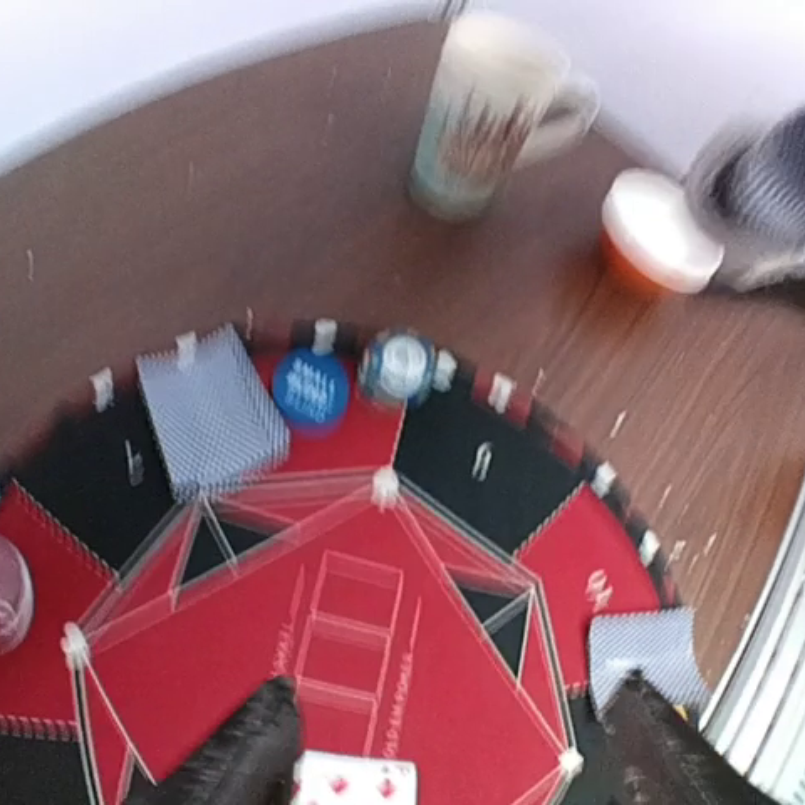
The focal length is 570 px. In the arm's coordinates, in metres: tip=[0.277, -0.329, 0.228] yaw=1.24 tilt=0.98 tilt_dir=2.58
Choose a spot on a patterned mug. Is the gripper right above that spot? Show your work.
Patterned mug: at (507, 108)
Spot straight below the gripper: (336, 702)
Error right in the image ≈ 0.064 m
Error up in the image ≈ 0.361 m
Image right, in the arm's axes = (cos(yaw), sin(yaw)) = (cos(1.24), sin(1.24)) = (0.325, 0.946)
Image up, in the arm's axes = (-sin(yaw), cos(yaw)) = (-0.946, 0.325)
Move = error right × image right + error up × image up = 0.064 × (0.325, 0.946) + 0.361 × (-0.946, 0.325) = (-0.321, 0.178) m
Target = tip + move = (0.277, -0.329) + (-0.321, 0.178) = (-0.044, -0.151) m
Length of the move = √((-0.321)² + 0.178²) = 0.367 m
Lined up (within 0.02 m)? 0.367 ≥ 0.02, so no
